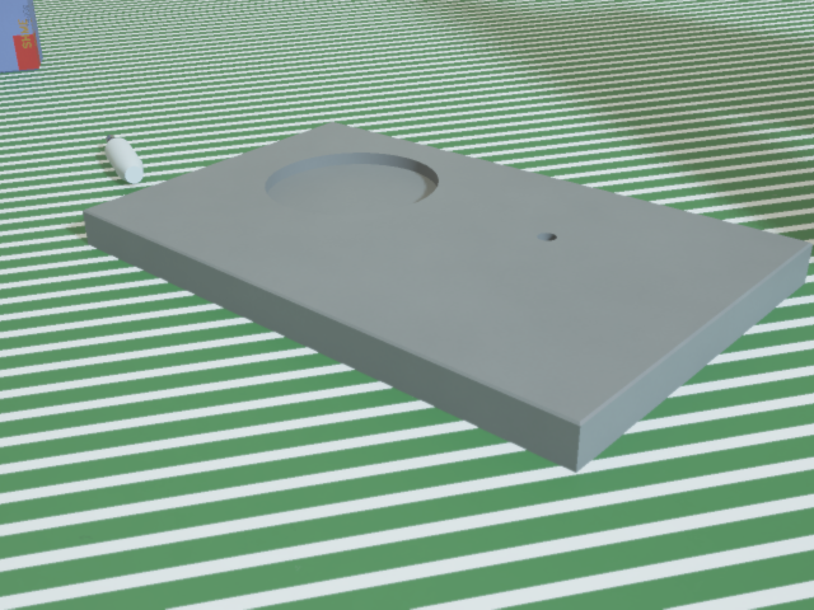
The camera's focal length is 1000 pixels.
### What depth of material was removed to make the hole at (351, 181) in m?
0.004

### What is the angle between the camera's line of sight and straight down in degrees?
62

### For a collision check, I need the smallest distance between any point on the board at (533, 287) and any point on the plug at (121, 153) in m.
0.025

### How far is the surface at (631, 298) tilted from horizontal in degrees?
0

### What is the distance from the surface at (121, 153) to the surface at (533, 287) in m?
0.157

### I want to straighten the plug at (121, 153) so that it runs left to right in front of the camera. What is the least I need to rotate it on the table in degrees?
64

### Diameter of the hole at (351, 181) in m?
0.049

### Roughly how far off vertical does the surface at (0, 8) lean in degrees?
0

